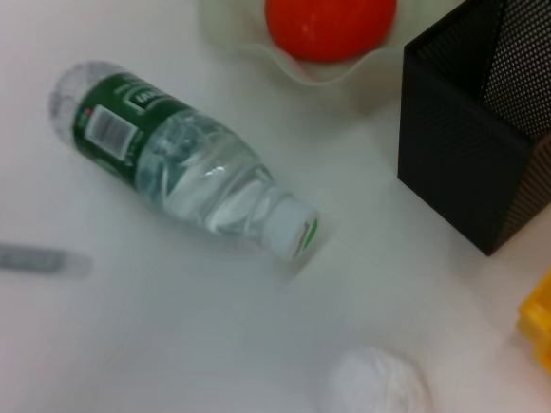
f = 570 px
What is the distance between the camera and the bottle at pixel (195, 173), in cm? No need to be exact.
about 31 centimeters
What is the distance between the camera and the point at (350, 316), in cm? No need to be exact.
about 31 centimeters
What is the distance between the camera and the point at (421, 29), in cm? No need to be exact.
about 39 centimeters
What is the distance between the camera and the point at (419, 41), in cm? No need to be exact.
about 25 centimeters
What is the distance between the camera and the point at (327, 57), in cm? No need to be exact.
about 38 centimeters
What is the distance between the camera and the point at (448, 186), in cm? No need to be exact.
about 30 centimeters
